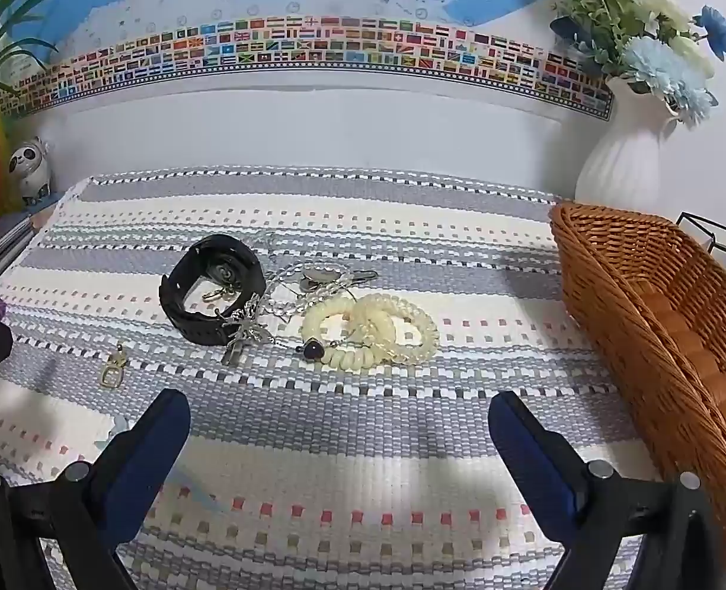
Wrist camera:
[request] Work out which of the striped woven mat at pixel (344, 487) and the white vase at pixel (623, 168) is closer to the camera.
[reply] The striped woven mat
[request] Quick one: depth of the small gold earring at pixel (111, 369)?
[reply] Approx. 178 mm
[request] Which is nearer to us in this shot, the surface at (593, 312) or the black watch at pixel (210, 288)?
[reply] The surface at (593, 312)
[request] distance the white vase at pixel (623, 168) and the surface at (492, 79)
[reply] Approx. 163 mm
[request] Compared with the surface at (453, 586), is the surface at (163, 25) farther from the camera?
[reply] Yes
